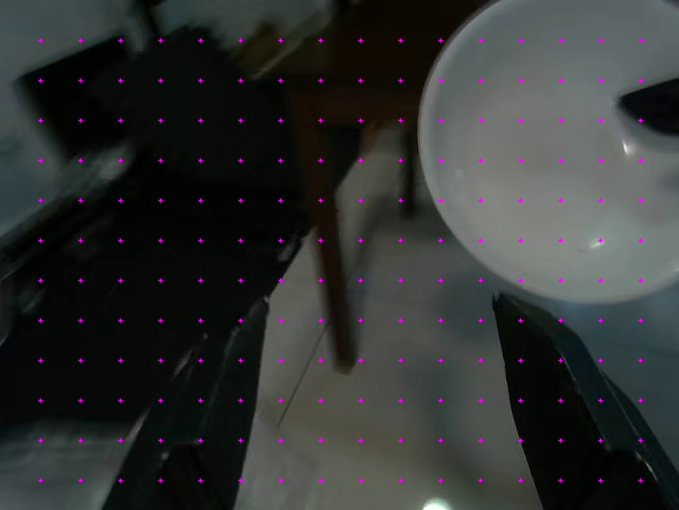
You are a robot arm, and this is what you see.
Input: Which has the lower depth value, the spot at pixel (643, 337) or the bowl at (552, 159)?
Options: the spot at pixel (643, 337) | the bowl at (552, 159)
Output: the bowl at (552, 159)
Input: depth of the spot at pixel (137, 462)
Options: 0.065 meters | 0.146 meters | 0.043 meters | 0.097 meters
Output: 0.065 meters
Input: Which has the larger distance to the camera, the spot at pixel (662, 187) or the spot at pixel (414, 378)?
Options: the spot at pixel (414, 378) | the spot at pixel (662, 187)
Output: the spot at pixel (414, 378)
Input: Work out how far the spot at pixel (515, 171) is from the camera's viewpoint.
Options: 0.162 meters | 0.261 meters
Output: 0.261 meters
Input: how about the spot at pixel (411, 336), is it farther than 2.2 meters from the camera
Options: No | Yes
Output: No
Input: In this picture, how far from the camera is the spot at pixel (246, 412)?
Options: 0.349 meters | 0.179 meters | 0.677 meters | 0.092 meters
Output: 0.092 meters
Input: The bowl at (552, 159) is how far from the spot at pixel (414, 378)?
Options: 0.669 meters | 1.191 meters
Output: 0.669 meters
